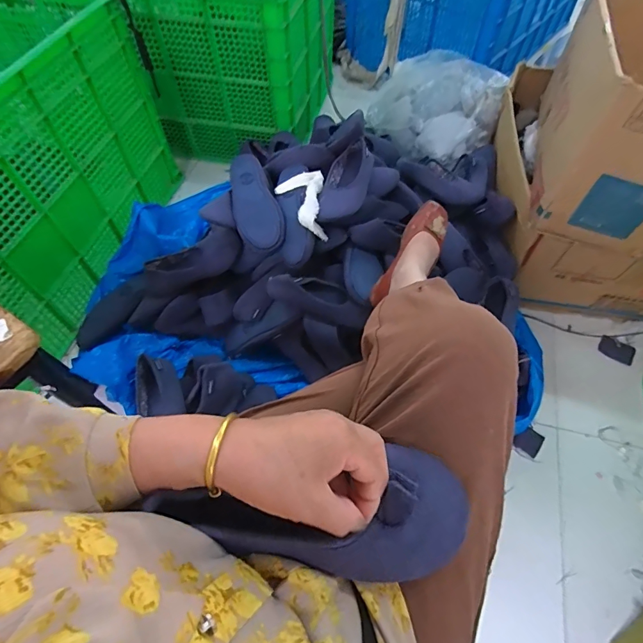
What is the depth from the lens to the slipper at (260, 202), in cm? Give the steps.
Edges: (236, 156), (275, 248)
Actual size across the view ~ 22.7 cm
Apparent size = sqrt((275 - 236)**2 + (248 - 156)**2) = 100 px
Focal length ~ 400 px
Distance = focal length * actual size / apparent size = 400 * 22.7 / 100 = 90.8 cm
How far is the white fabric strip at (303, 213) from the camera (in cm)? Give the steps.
Edges: (320, 170), (320, 239)
Actual size across the view ~ 15.2 cm
Apparent size = 239 - 170 = 69 px
Distance = focal length * actual size / apparent size = 400 * 15.2 / 69 = 88.1 cm
